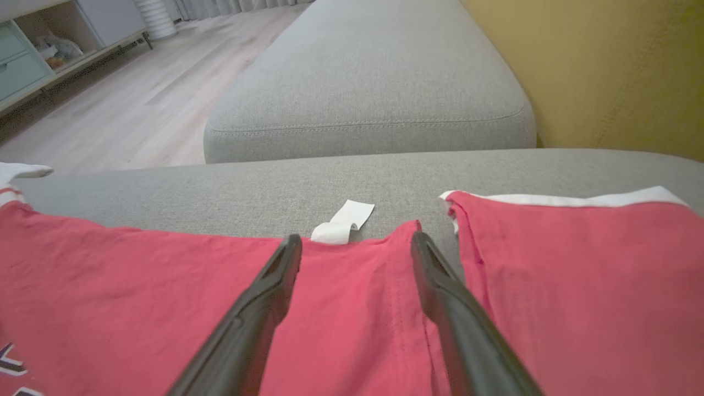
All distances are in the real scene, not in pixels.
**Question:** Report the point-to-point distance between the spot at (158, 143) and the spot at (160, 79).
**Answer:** 0.904 metres.

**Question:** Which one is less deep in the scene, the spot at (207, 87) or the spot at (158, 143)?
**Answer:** The spot at (158, 143).

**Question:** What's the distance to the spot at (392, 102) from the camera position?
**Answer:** 0.398 metres.

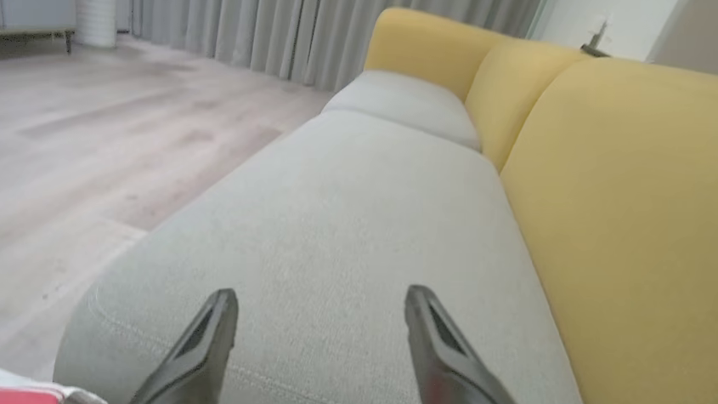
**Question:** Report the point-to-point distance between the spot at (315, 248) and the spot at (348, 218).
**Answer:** 0.111 metres.

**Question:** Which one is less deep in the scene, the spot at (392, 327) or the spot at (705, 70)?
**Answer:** The spot at (392, 327).

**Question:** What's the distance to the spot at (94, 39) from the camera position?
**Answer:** 2.685 metres.

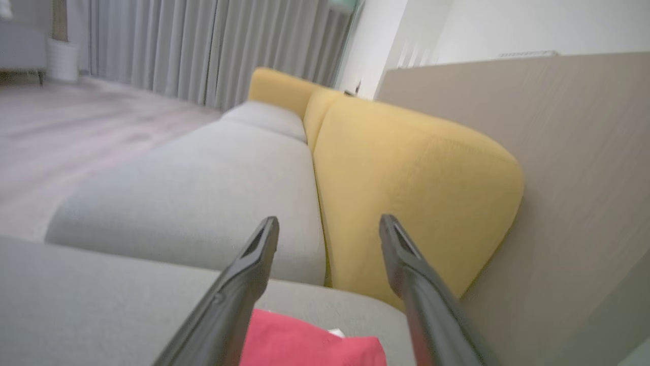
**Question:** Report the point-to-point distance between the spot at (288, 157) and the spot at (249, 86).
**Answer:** 2.617 metres.

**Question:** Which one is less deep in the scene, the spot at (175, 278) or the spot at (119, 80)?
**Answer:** The spot at (175, 278).

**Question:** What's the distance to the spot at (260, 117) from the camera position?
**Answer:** 1.693 metres.

